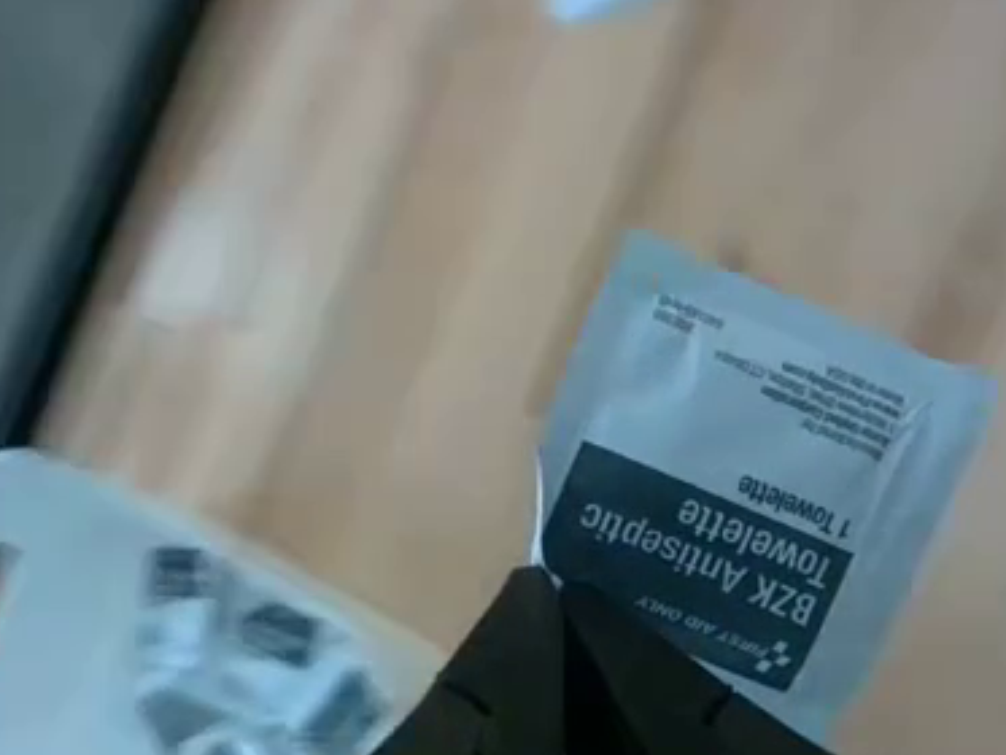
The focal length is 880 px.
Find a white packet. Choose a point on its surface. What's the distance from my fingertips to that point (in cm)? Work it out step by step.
Where the fingertips would meet: at (569, 615), depth ≈ 11.0 cm
White packet: at (759, 443), depth ≈ 10.5 cm
Ahead = object depth - fingertip depth = 10.5 - 11.0 = -0.5 cm
Right of the fingertips ≈ 2.2 cm
Down from the fingertips ≈ -2.1 cm
Straight-line distance = √(ahead² + right² + down²) = √((-0.5)² + 2.2² + (-2.1)²) = 3.1 cm
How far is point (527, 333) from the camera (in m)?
0.307
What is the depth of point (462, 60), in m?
0.339
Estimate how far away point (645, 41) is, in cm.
30.8
